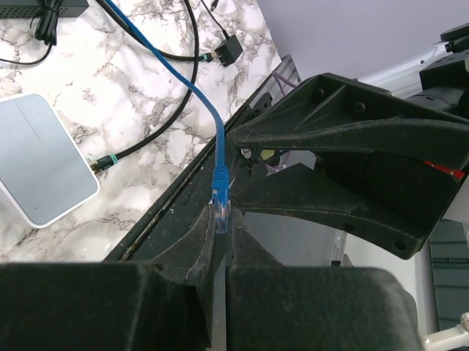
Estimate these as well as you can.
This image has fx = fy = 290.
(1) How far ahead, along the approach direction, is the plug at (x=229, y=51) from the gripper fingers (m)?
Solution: 0.405 m
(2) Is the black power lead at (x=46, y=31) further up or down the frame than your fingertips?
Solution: up
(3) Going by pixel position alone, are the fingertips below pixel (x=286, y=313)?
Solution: no
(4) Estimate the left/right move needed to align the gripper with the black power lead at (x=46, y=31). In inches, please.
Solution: left: 6.4 in
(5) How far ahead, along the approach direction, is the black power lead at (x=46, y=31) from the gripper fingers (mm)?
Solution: 183 mm
